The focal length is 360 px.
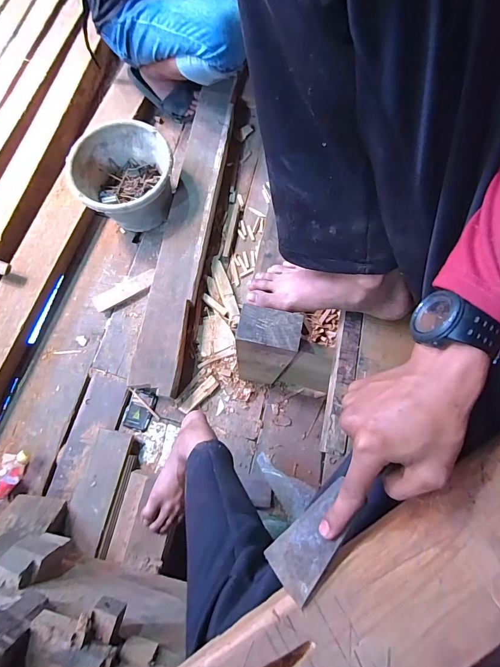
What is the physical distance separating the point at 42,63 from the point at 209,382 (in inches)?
46.22

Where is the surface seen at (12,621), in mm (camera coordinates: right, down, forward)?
(-254, 303, 409)

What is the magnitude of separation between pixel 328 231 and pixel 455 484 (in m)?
0.281

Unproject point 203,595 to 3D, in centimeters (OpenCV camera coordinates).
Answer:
(-4.7, 26.6, 39.3)

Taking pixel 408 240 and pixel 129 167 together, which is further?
pixel 129 167

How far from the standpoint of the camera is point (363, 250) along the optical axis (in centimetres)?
41.4

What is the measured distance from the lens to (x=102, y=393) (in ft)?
3.196

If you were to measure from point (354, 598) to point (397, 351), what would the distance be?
1.034 feet

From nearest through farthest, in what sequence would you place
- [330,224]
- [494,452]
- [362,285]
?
[494,452] → [330,224] → [362,285]

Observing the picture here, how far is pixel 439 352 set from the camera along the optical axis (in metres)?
0.284

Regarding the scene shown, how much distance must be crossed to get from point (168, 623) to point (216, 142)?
114.5 centimetres

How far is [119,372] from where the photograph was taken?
992 millimetres

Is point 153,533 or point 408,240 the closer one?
point 408,240

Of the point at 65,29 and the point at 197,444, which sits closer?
the point at 197,444

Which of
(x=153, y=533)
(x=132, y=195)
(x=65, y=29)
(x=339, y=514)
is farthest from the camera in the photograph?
(x=65, y=29)

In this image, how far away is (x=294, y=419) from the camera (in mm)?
985

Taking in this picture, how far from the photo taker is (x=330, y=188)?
0.365 meters

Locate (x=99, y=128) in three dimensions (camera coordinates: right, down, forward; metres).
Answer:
(-0.408, -0.569, 0.924)

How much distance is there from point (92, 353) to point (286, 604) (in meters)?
0.851

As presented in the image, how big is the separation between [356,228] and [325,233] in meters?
0.035

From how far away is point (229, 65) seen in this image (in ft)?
2.737

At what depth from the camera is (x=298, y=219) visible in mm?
412

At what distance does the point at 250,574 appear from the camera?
397mm
